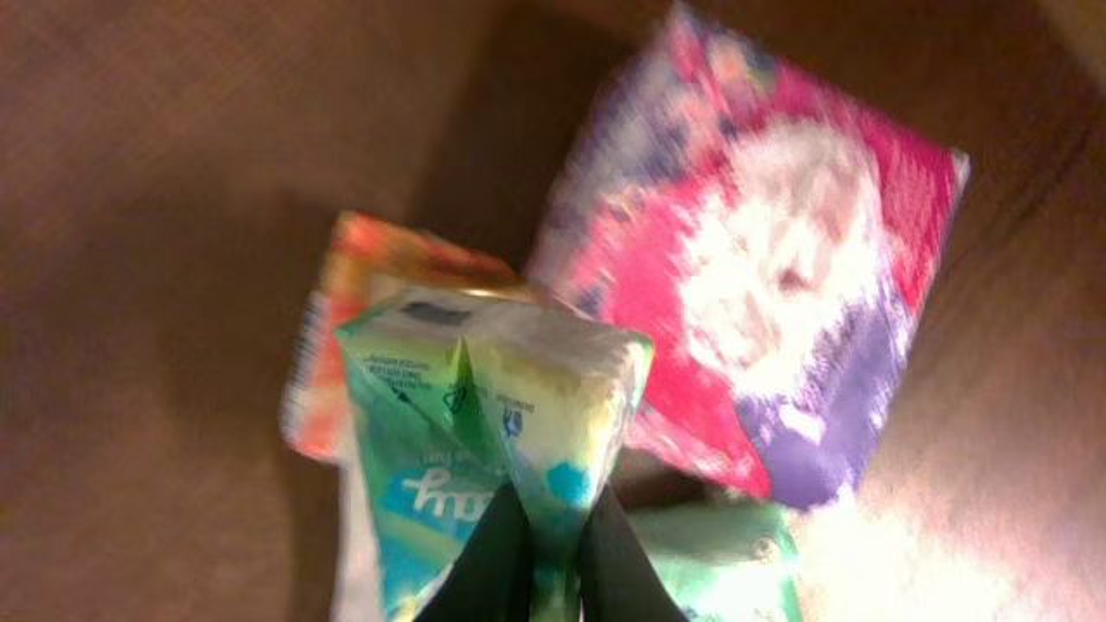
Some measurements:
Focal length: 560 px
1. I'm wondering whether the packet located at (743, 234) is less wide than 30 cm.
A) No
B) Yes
B
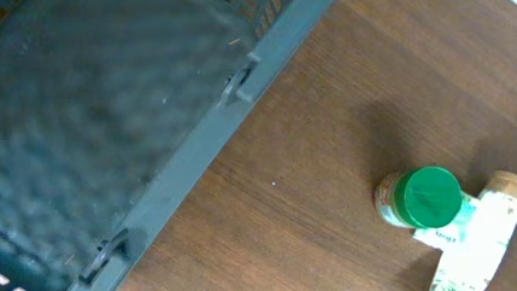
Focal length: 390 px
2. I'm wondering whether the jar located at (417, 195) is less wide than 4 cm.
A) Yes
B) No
B
